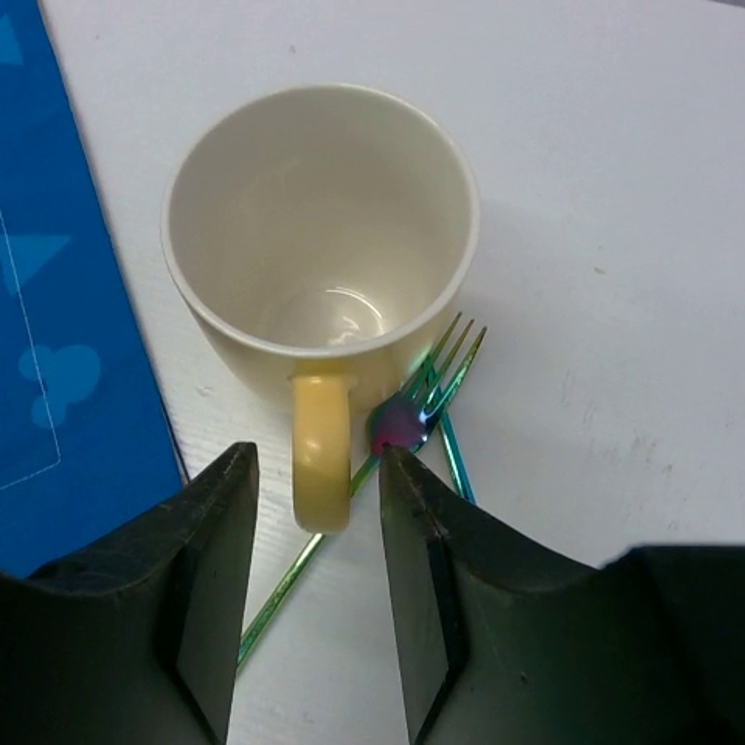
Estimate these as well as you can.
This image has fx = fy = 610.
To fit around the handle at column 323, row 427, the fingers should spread 1.4 cm.
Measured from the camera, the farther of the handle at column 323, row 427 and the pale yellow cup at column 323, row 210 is the pale yellow cup.
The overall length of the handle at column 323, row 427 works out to 3.9 cm.
